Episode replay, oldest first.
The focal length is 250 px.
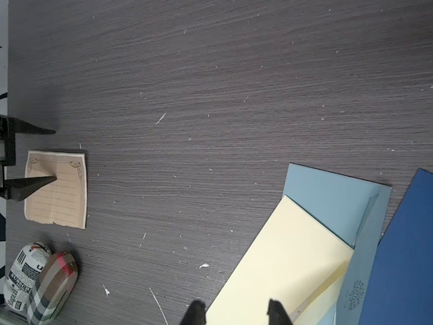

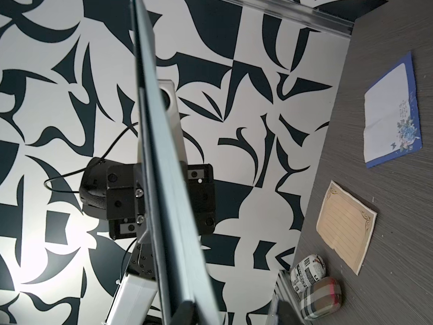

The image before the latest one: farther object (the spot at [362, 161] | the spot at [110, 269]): spot at [110, 269]
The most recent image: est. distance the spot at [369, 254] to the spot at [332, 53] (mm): 518
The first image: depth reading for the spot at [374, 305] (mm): 243
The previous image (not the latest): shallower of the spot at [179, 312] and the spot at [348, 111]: spot at [348, 111]
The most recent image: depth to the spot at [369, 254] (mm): 434
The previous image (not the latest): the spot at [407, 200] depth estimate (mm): 232
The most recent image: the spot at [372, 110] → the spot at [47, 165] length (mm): 811
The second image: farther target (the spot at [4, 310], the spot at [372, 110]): spot at [4, 310]
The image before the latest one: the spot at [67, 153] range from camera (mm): 499
